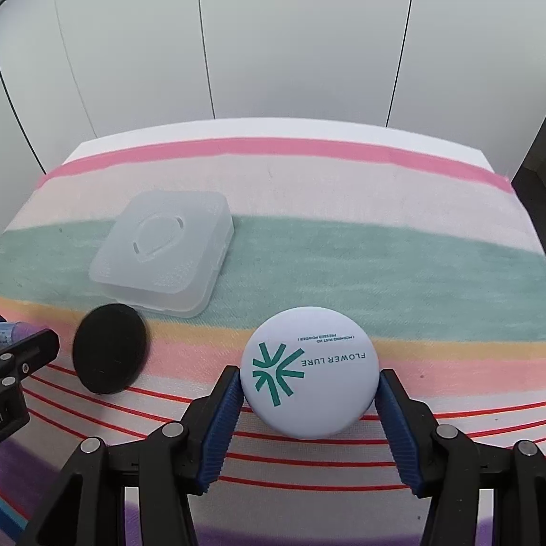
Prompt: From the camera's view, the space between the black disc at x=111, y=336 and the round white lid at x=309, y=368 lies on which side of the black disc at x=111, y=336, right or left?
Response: right

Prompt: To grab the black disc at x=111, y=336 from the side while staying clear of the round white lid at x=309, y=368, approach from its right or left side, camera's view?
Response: left

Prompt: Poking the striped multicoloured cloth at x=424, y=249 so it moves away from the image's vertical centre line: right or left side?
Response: left

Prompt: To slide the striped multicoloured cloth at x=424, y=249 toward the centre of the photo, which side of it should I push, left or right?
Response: right

